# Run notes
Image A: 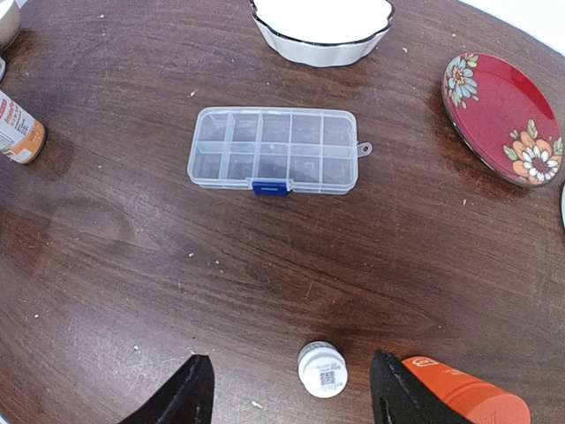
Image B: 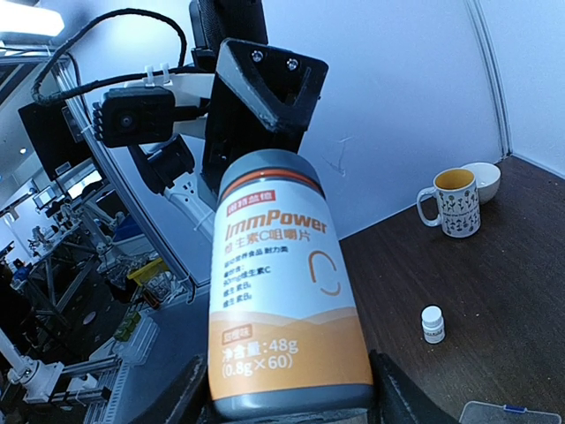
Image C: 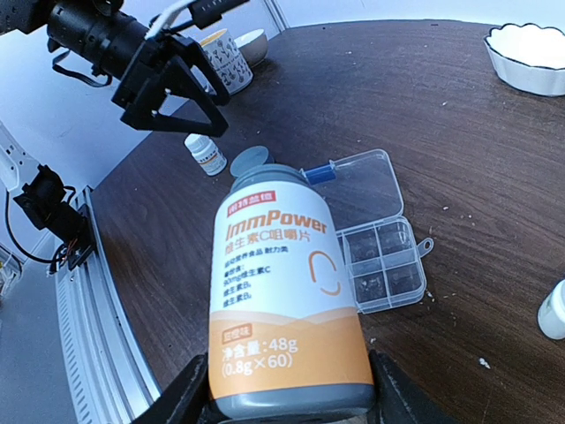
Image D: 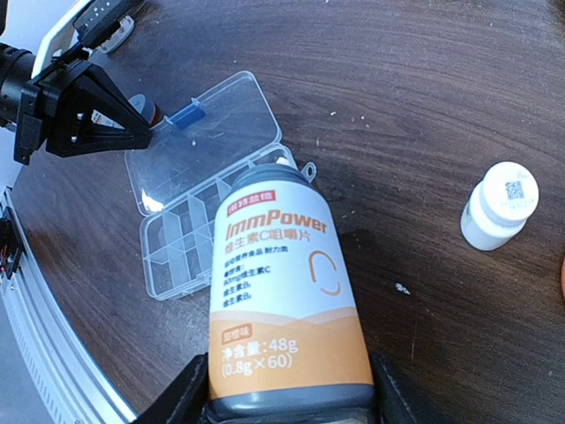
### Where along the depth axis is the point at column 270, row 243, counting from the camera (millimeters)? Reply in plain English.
The distance from the camera to the point at column 270, row 243 is 91 millimeters.

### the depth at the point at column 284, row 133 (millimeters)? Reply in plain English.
The camera's distance to the point at column 284, row 133 comes out to 211 millimeters.

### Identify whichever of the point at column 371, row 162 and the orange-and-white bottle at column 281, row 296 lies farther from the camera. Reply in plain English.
Comparing how far the point at column 371, row 162 and the orange-and-white bottle at column 281, row 296 are from the camera, the farther is the point at column 371, row 162.

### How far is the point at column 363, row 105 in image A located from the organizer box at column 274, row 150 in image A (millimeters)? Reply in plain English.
The actual distance between the point at column 363, row 105 in image A and the organizer box at column 274, row 150 in image A is close to 99 millimeters.

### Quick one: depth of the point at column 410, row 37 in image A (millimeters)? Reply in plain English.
The camera's distance to the point at column 410, row 37 in image A comes out to 280 millimeters.

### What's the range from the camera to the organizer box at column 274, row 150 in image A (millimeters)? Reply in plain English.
Relative to the camera, the organizer box at column 274, row 150 in image A sits at a depth of 220 millimeters.

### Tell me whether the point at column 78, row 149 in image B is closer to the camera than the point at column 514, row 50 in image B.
No.

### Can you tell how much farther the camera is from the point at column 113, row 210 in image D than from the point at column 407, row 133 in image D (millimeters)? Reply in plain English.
From the viewpoint, the point at column 113, row 210 in image D is farther than the point at column 407, row 133 in image D by approximately 89 millimeters.

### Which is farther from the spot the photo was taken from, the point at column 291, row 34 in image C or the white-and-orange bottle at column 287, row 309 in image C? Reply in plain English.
Comparing the point at column 291, row 34 in image C with the white-and-orange bottle at column 287, row 309 in image C, the object at greater depth is the point at column 291, row 34 in image C.

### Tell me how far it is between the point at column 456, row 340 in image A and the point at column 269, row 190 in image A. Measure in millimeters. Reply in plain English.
The vector from the point at column 456, row 340 in image A to the point at column 269, row 190 in image A has a length of 190 millimeters.

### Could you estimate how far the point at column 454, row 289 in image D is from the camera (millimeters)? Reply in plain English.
The depth of the point at column 454, row 289 in image D is 136 millimeters.

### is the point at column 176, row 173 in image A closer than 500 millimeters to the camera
Yes.

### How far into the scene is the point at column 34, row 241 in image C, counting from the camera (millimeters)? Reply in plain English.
Measured from the camera, the point at column 34, row 241 in image C is 569 millimeters away.

